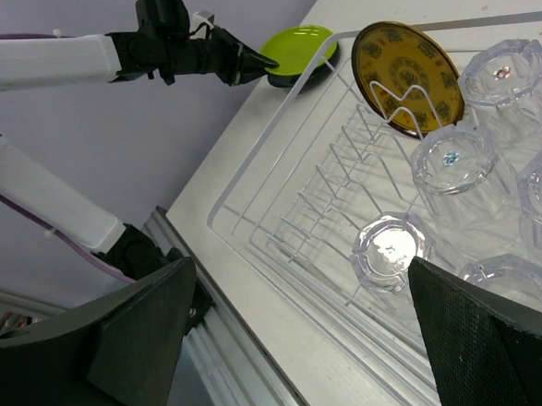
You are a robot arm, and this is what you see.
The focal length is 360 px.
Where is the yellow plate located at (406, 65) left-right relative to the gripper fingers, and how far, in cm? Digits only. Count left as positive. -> -11.0
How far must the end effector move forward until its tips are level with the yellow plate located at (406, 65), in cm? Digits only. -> 27.7
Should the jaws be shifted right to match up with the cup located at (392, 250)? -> Yes
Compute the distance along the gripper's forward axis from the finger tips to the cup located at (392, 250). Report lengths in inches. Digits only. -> 2.6
